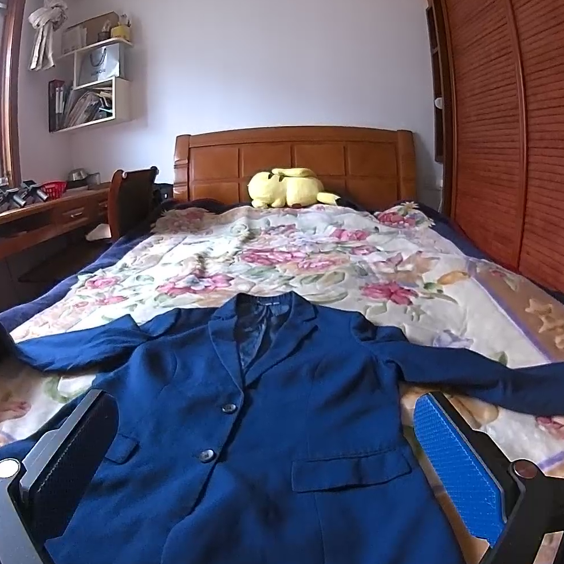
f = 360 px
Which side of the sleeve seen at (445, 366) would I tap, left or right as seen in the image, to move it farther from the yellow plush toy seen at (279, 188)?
left
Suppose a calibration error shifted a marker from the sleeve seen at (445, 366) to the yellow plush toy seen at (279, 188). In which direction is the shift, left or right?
left
